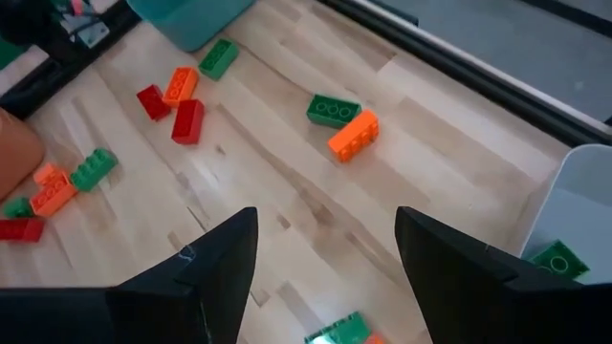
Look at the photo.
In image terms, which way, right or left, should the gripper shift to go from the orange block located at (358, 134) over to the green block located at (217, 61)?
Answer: Left
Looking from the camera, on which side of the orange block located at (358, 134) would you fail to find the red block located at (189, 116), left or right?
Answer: Right
